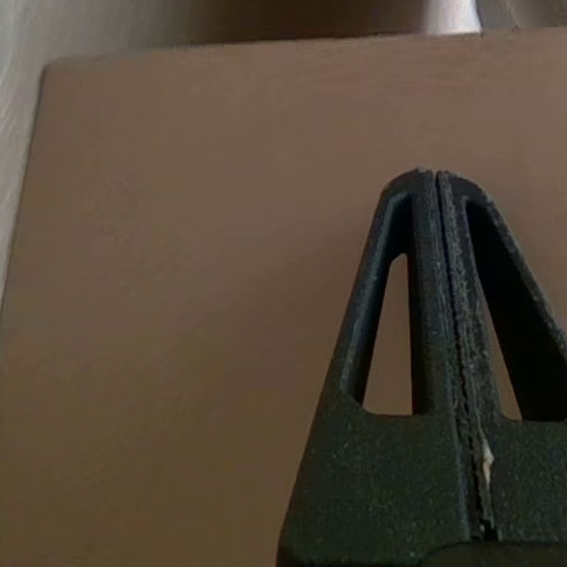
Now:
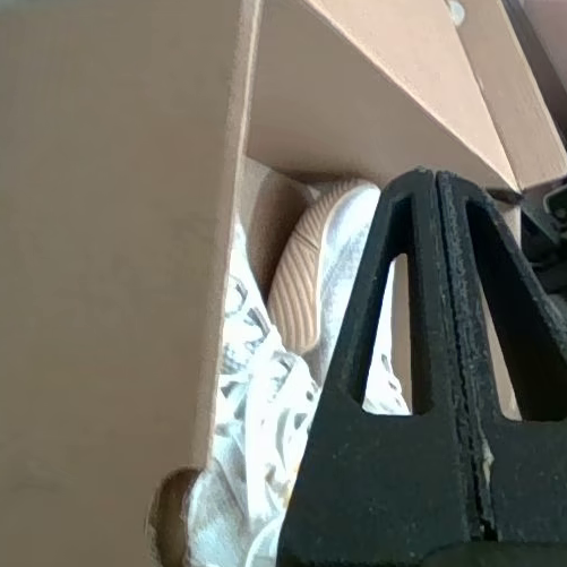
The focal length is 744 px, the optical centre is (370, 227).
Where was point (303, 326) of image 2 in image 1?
hidden
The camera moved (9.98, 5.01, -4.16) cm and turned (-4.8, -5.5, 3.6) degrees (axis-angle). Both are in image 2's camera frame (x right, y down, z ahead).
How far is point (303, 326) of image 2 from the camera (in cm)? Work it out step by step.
Match in image 1: hidden, so can't triangulate
Depth by eye ≈ 33.7 cm
